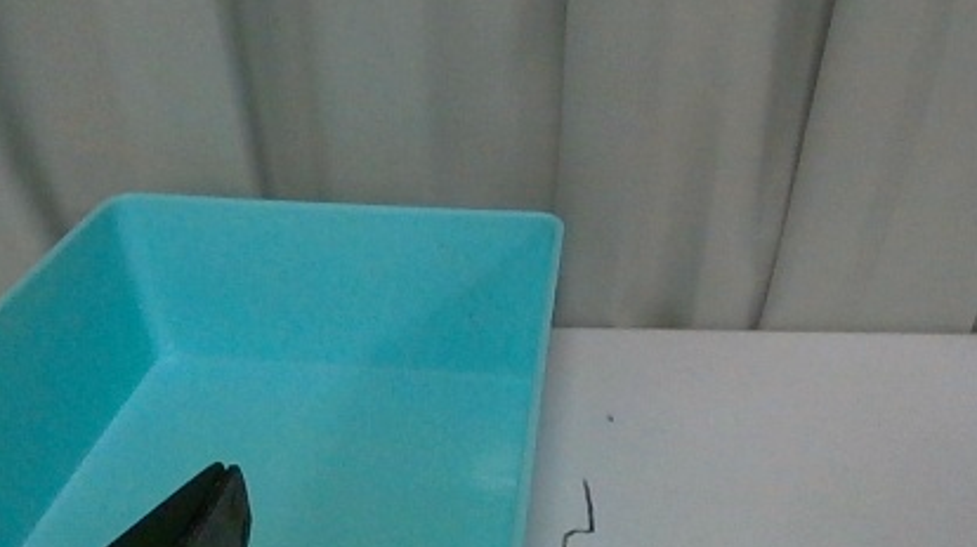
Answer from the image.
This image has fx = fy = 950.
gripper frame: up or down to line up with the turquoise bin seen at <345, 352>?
down
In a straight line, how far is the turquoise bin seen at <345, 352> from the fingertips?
440 millimeters
